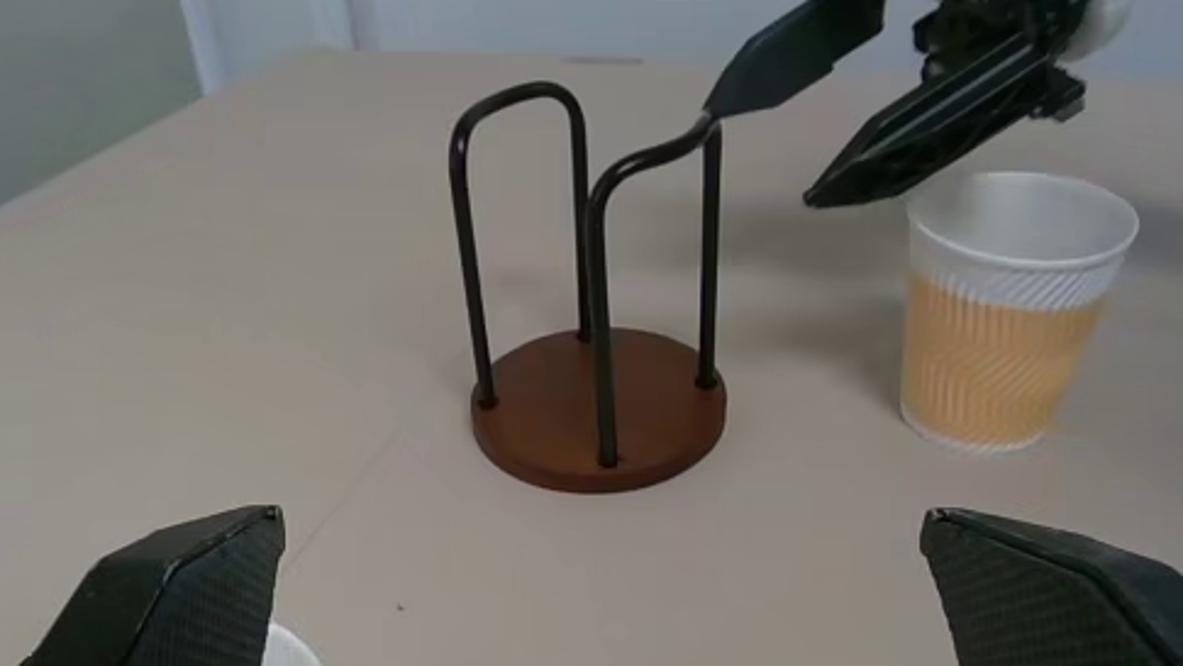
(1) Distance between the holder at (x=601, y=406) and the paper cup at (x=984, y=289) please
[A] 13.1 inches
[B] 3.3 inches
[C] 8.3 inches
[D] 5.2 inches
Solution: D
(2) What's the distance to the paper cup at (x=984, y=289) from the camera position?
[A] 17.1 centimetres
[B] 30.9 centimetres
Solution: B
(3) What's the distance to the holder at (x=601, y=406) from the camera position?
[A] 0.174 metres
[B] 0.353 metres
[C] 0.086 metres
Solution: B
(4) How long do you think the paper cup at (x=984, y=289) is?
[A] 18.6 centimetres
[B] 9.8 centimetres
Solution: B
